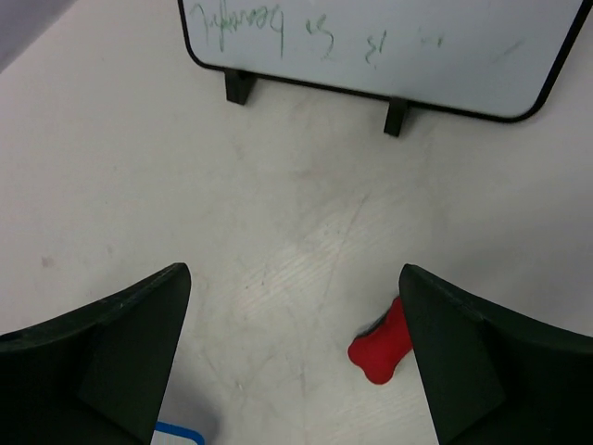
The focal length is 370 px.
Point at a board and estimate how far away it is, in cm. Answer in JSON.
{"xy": [486, 59], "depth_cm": 24.5}
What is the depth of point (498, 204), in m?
0.280
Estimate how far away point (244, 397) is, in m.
0.334
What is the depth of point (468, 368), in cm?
8.9
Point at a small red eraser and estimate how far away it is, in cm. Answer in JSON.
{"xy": [377, 351], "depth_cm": 27.5}
